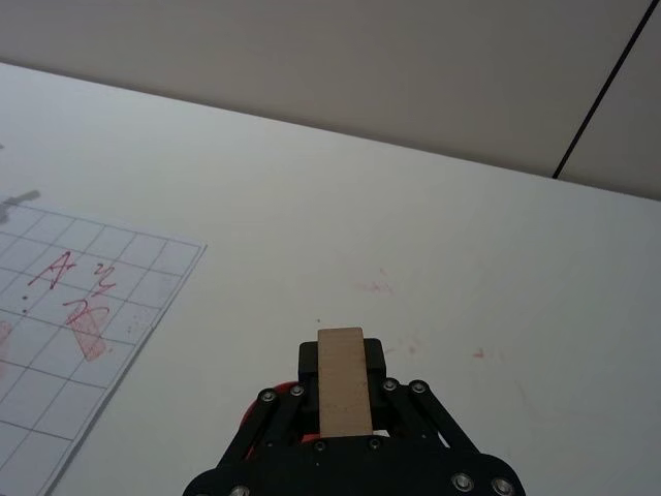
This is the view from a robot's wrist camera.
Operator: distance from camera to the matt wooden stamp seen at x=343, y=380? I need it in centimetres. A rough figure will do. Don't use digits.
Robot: Fourteen centimetres
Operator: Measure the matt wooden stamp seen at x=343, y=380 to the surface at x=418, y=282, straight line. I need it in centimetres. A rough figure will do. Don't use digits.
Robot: Sixteen centimetres
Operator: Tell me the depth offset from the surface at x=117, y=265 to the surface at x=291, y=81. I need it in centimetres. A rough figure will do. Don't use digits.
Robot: Twelve centimetres
